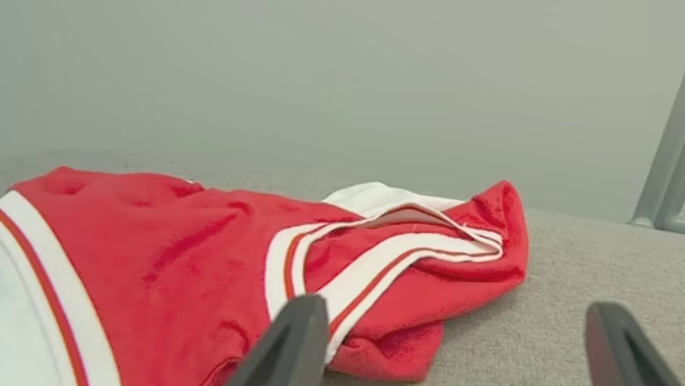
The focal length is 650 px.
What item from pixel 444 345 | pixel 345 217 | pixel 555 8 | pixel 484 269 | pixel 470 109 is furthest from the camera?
pixel 470 109

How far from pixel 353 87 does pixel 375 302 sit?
47.7 cm

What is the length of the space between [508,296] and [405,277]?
74 mm

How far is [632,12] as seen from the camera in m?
0.659

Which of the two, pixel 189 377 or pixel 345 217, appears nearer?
pixel 189 377

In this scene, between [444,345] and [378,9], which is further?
[378,9]

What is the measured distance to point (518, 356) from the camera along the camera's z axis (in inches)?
11.19

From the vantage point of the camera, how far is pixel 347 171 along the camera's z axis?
29.84 inches

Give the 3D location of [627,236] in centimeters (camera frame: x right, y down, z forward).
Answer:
(19.8, 2.8, 43.2)

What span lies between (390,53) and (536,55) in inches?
6.04

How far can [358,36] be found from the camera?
0.697 m

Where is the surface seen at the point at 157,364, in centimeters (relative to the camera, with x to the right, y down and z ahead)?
(-6.2, 5.8, 22.4)

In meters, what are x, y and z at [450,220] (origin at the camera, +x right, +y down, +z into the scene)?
(0.057, 0.014, 0.343)

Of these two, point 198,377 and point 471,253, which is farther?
point 471,253

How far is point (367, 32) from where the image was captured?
694mm

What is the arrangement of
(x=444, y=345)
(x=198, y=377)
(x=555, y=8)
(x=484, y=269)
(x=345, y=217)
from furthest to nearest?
(x=555, y=8), (x=345, y=217), (x=484, y=269), (x=444, y=345), (x=198, y=377)

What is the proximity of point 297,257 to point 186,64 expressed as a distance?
50.1 cm

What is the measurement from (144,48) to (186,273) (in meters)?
0.520

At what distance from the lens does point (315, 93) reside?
72.6 cm

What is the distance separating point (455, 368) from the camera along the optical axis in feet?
0.902

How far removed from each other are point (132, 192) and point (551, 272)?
0.222m

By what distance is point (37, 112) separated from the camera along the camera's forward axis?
762 mm

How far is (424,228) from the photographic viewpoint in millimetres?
329
